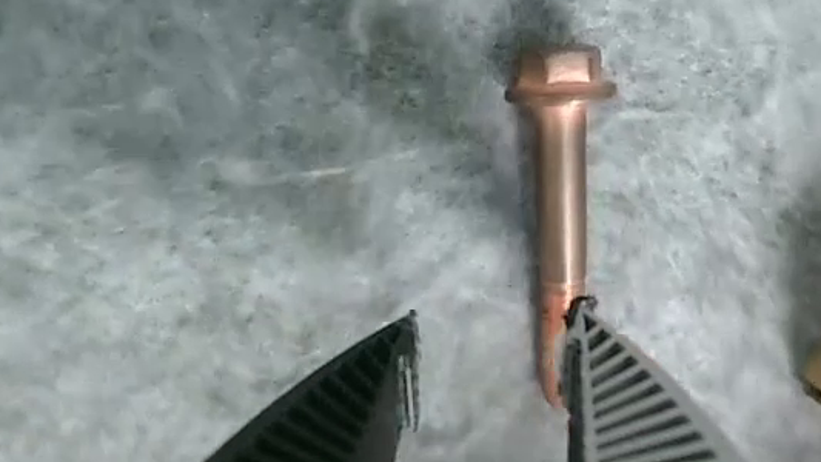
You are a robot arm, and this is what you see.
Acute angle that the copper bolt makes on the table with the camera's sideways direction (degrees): 88°
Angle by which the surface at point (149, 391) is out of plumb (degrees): 90°
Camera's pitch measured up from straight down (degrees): 14°
